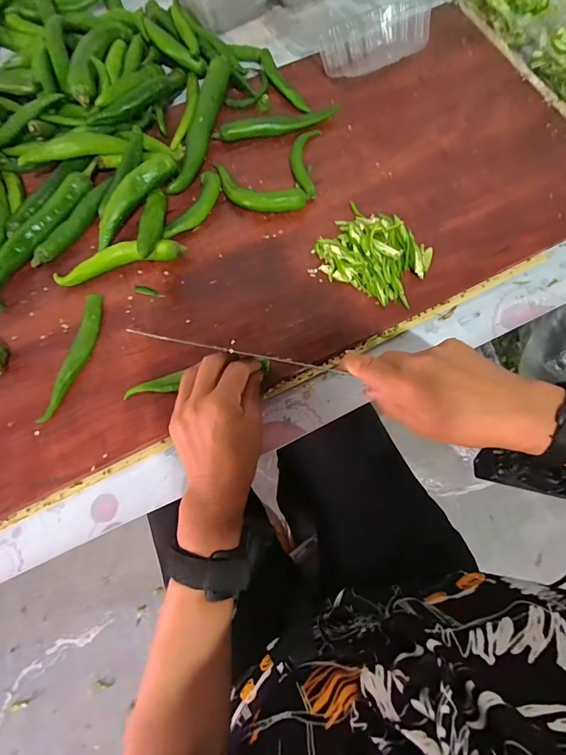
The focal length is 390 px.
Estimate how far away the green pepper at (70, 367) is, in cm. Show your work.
Edges: (99, 294), (47, 421)
True size ≈ 13.4 cm
Size in pixels = √((99 − 47)² + (421 − 294)²) = 137 px
Depth = focal length × true size ÷ size in pixels = 390 × 13.4 ÷ 137 = 38.1 cm
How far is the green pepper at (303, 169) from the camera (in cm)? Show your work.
Edges: (314, 129), (309, 199)
True size ≈ 8.2 cm
Size in pixels = √((314 − 309)² + (199 − 129)²) = 70 px
Depth = focal length × true size ÷ size in pixels = 390 × 8.2 ÷ 70 = 45.7 cm
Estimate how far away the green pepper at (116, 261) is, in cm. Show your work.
Edges: (52, 278), (180, 243)
True size ≈ 14.0 cm
Size in pixels = √((180 − 52)² + (278 − 243)²) = 133 px
Depth = focal length × true size ÷ size in pixels = 390 × 14.0 ÷ 133 = 41.1 cm
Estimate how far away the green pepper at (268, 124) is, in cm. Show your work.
Edges: (213, 134), (331, 117)
True size ≈ 14.3 cm
Size in pixels = √((331 − 213)² + (134 − 117)²) = 119 px
Depth = focal length × true size ÷ size in pixels = 390 × 14.3 ÷ 119 = 46.9 cm
